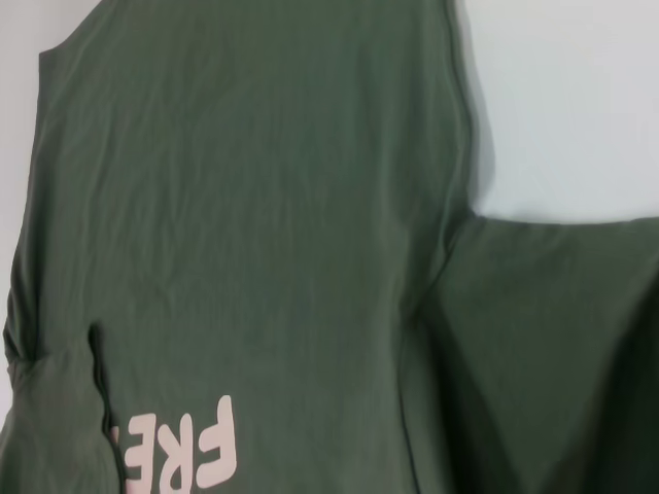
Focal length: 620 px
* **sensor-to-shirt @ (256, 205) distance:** 393mm.
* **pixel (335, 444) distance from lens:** 295mm.
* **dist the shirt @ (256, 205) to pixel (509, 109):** 171mm.
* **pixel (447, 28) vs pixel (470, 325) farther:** Pixel (447, 28).
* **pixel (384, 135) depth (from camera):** 332mm.
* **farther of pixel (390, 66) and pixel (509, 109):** Pixel (390, 66).
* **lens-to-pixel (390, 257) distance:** 296mm.
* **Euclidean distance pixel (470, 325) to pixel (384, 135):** 120mm.
